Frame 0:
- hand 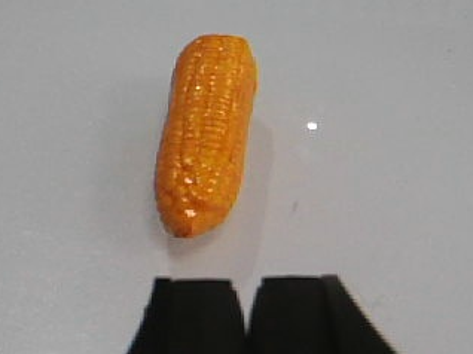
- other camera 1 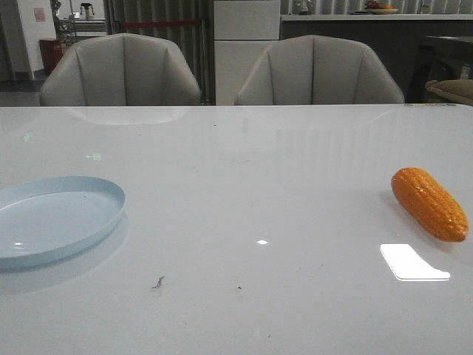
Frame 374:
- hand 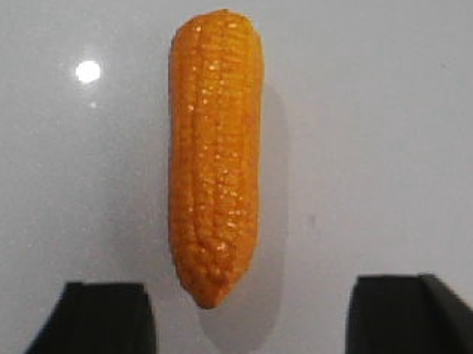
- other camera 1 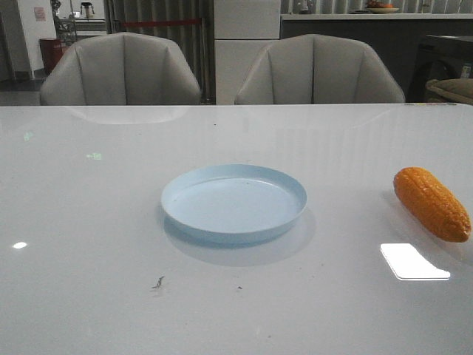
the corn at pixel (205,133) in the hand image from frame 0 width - 40mm
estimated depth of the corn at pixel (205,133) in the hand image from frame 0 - 329mm
